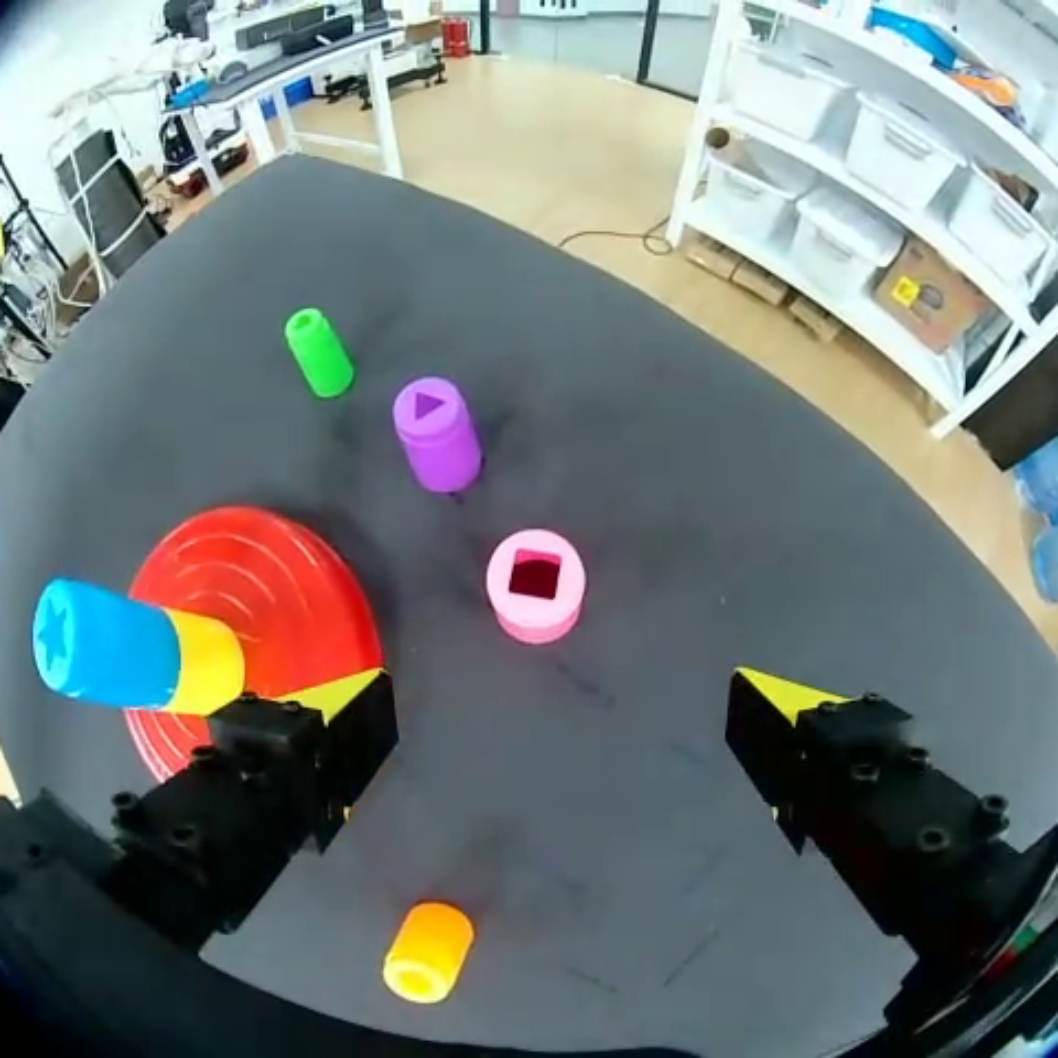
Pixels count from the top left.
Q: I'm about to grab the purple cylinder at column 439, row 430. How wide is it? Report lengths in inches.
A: From the image, the width of the purple cylinder at column 439, row 430 is estimated at 1.3 in.
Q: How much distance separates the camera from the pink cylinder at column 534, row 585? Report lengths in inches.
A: From where the picture was taken, the pink cylinder at column 534, row 585 is about 6.6 in away.
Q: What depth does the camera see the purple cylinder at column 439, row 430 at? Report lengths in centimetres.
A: Looking through the camera, the purple cylinder at column 439, row 430 is about 18.5 cm away.
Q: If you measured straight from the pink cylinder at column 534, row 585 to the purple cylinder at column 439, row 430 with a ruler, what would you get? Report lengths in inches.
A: The segment joining the pink cylinder at column 534, row 585 and the purple cylinder at column 439, row 430 has a length of 2.9 in.
